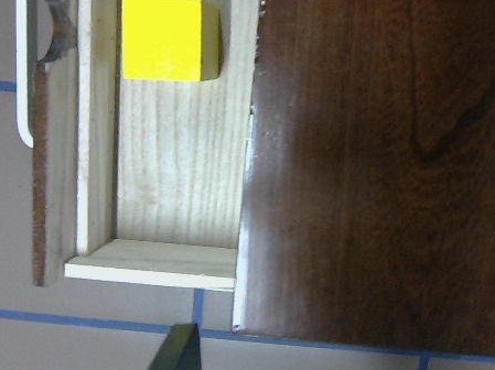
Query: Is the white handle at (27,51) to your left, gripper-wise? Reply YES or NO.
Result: YES
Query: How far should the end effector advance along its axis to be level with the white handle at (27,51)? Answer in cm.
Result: Approx. 18.6 centimetres
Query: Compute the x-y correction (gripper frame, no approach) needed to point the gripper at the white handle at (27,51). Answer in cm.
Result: Left 20.1 centimetres; up 10.2 centimetres
